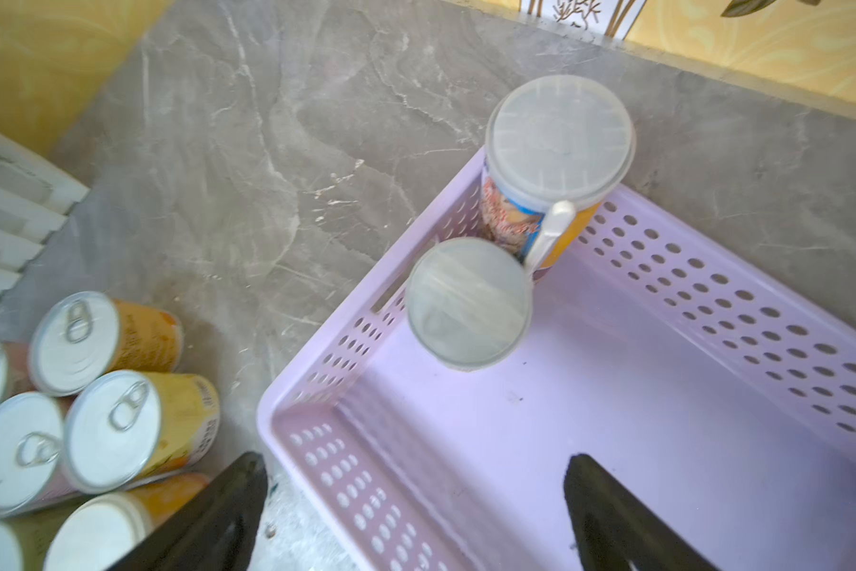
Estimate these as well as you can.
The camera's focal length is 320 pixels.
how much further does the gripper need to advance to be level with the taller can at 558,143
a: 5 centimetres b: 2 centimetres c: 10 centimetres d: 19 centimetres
c
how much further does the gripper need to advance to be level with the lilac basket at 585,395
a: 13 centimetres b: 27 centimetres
a
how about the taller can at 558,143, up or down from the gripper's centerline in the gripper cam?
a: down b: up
b
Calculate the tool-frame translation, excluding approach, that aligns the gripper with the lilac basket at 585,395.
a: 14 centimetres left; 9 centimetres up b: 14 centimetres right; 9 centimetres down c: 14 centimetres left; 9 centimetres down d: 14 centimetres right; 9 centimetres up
b
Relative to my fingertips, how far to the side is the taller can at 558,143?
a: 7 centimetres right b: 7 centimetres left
a
